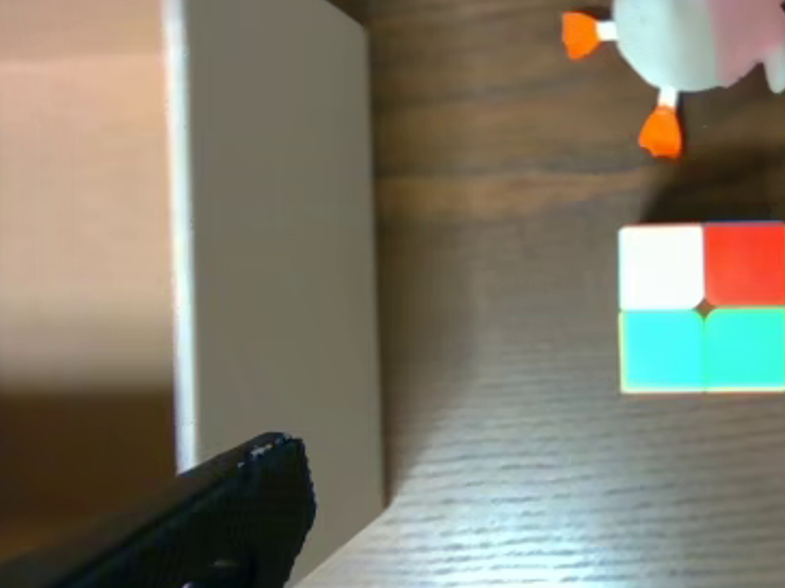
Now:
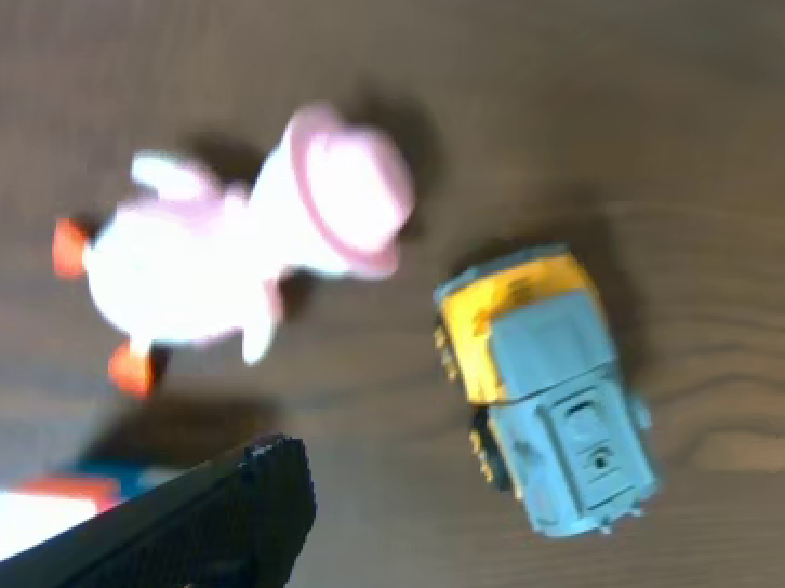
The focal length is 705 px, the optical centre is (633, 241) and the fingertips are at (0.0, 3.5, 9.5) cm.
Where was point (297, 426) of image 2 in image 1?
out of view
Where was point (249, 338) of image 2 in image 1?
[770, 66]
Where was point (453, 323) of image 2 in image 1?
out of view
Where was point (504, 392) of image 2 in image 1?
out of view
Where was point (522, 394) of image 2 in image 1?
out of view
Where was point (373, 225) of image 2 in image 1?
out of view
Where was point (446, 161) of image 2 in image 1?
out of view
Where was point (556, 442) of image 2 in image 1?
out of view
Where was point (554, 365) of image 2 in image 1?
out of view
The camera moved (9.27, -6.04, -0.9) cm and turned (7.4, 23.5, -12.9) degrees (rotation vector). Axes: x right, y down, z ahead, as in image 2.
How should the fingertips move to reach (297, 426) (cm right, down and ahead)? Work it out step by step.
Same point in image 1: out of view, so can't triangulate
Depth ~ 27.0 cm
Right of the camera ~ -13.0 cm
Down from the camera ~ 7.2 cm
From the fingertips = (right, down, depth) - fingertips = (-13.0, 7.2, 27.0) - (0.0, 3.5, 9.5) = (-13.0, 3.7, 17.5) cm
Would closing now pinch that exact spot? no
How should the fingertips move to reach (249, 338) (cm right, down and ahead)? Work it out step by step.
Same point in image 1: (770, 66)
Lens distortion: small
Without the rotation = (770, 66) rotated by (-7.4, -23.5, 12.9) degrees = (504, 163)
Disparity in x = 504 - 249 = 255 px
Pixels from centre = 504 - 633 = -129 px
Depth = (focal length * move right - pixels from centre * move ahead) / disparity = (705 * 9.27 - (-129) * (-0.9)) / 255 = (6535.35 - 116.1) / 255 = 6419.25 / 255 = 25.2 cm
Right of the camera ~ -13.9 cm
Down from the camera ~ 3.5 cm
From the fingertips = (right, down, depth) - fingertips = (-13.9, 3.5, 25.2) - (0.0, 3.5, 9.5) = (-13.9, 0.0, 15.7) cm
Would closing now pinch that exact spot? no
